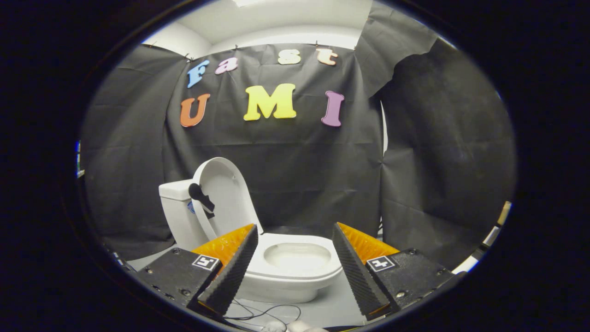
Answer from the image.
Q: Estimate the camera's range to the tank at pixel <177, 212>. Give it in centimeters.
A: roughly 29.1 centimeters
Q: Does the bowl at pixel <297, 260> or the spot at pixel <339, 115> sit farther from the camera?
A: the spot at pixel <339, 115>
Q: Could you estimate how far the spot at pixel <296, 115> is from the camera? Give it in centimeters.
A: roughly 105.2 centimeters
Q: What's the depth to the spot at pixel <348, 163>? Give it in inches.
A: roughly 42.7 inches
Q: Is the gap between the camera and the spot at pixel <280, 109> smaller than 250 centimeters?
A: yep
